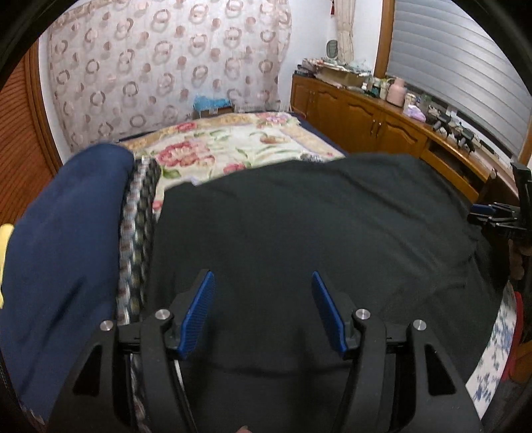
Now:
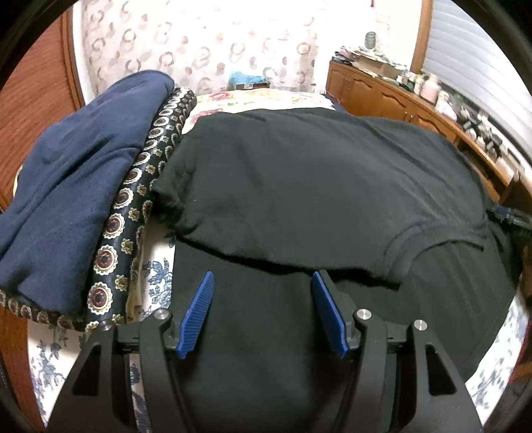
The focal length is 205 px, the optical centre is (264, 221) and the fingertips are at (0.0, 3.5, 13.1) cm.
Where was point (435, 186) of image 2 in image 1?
[416, 232]
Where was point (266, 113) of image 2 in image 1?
[239, 184]
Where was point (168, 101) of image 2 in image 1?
[131, 185]
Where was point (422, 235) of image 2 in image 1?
[405, 300]
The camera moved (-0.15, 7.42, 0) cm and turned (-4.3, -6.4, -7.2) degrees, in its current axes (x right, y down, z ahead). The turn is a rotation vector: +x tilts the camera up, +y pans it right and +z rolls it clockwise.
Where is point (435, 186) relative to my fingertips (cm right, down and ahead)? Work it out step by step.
Same point in image 1: (416, 232)
Lens distortion: too large to triangulate
Depth by eye ≈ 19.8 cm
Right of the camera ≈ 22.9 cm
Down from the camera ≈ -4.6 cm
From the fingertips = (right, down, depth) − fingertips = (22.9, -4.6, 19.8) − (0.0, 3.5, 13.1) = (22.9, -8.1, 6.7) cm
Between the fingers? no
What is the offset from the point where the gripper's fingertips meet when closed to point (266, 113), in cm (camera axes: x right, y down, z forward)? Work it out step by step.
Same point in image 1: (239, 184)
Lens distortion: too large to triangulate
Depth by eye ≈ 24.9 cm
Right of the camera ≈ 0.4 cm
Down from the camera ≈ -14.5 cm
From the fingertips = (right, down, depth) − fingertips = (0.4, -14.5, 24.9) − (0.0, 3.5, 13.1) = (0.4, -18.0, 11.8) cm
Between the fingers? no
